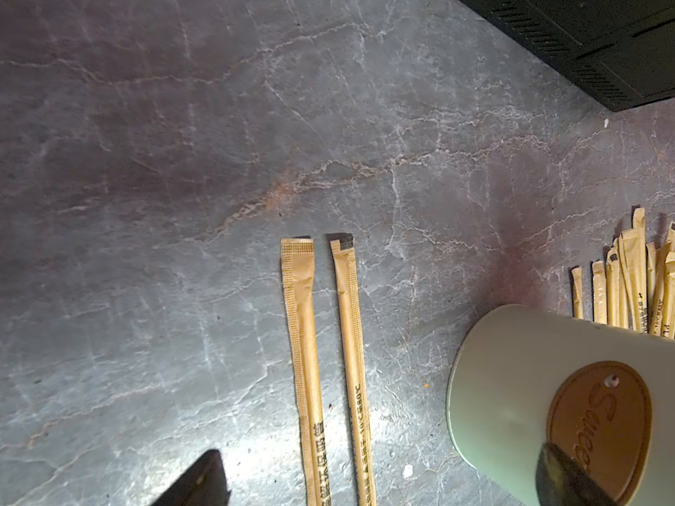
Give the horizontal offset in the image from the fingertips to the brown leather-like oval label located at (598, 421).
It comes to 9.1 centimeters right.

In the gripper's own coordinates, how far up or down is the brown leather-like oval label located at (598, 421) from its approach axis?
It's 3.9 centimeters down.

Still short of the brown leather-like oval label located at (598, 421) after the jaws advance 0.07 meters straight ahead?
No.

